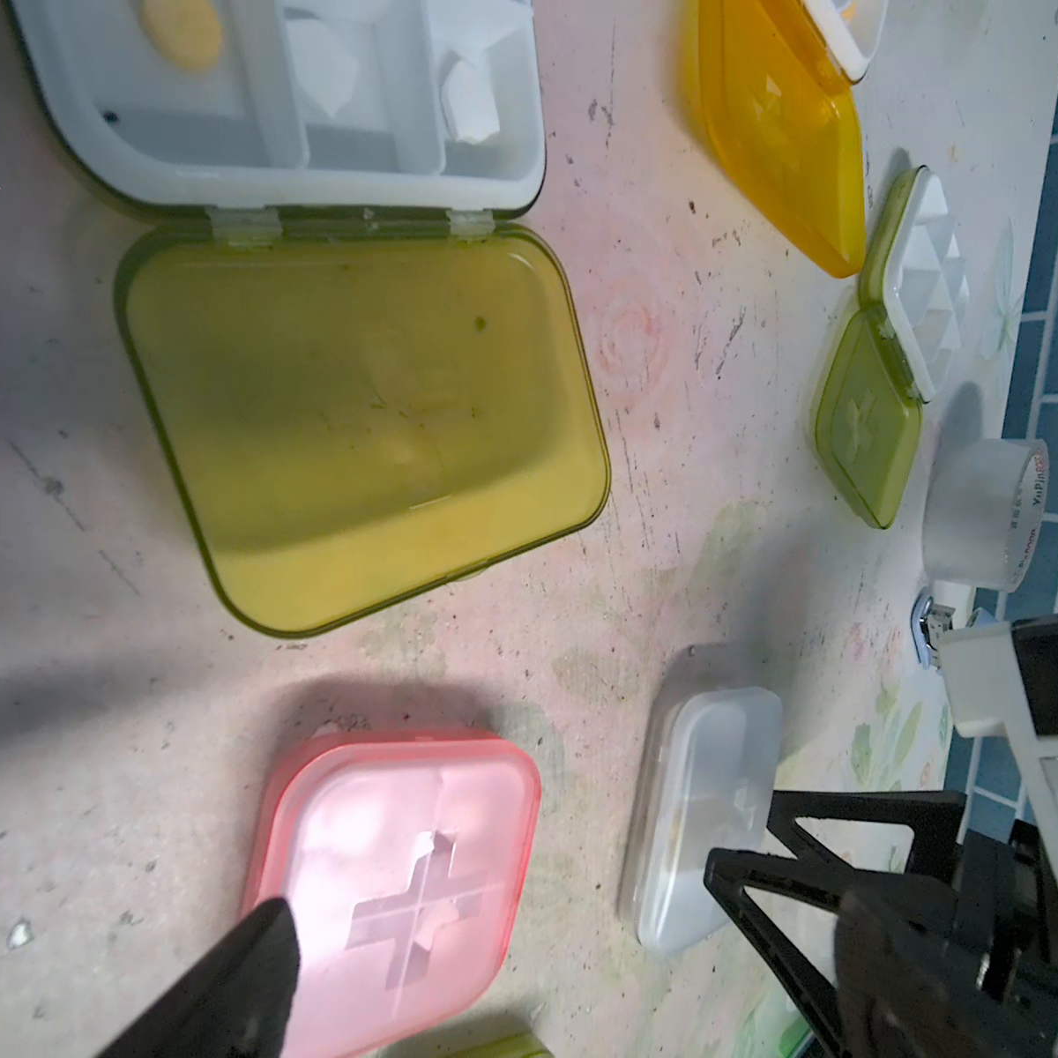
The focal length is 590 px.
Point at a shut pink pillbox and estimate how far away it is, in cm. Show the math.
Position in the image: (392, 879)
Edge pixels: (245, 894), (521, 894)
Size in the image = 521 - 245 = 276 px
Real size ≈ 7.1 cm
Depth = focal length × real size / size in the image = 590 × 7.1 / 276 = 15.2 cm
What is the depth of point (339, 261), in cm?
12.3
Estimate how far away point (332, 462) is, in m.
0.130
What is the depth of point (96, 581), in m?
0.110
